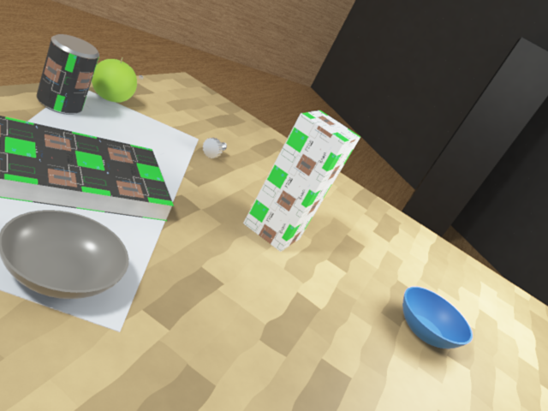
Need to know the nearer one: the bowl near column 62, row 253 or the can near column 67, row 74.
(A) the bowl (B) the can
(A)
depth of the spot at column 19, row 116
(A) 1392 mm (B) 787 mm (C) 444 mm (D) 2464 mm
(B)
Depth reading at the box near column 300, row 178?
(A) 1558 mm (B) 758 mm (C) 6580 mm (D) 3202 mm
(B)
How far off is the spot at column 415, row 265 from whoever took this picture?
(A) 381 mm (B) 613 mm (C) 1584 mm (D) 985 mm
(D)
Of the spot at column 218, row 193 and the spot at column 421, row 248, which sits deeper in the scene?
(A) the spot at column 218, row 193 (B) the spot at column 421, row 248
(B)
What is the distance between the bowl near column 62, row 253 and the can near column 67, row 74, measured point to point?
(A) 360 mm (B) 249 mm
(A)
Range to the spot at column 82, row 148?
(A) 367 mm (B) 736 mm
(B)
Estimate depth: the spot at column 336, row 135.
(A) 1100 mm (B) 724 mm
(B)
